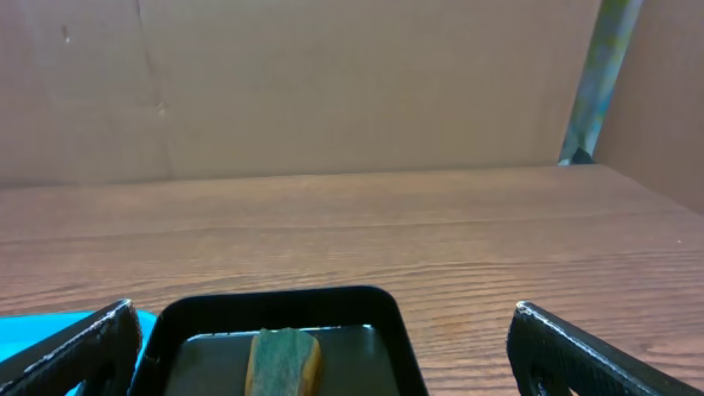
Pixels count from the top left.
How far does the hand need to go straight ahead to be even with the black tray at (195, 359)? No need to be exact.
About 0.14 meters along the axis.

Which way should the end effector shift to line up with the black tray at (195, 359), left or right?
Left, that's it.

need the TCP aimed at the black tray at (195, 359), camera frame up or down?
It's down.

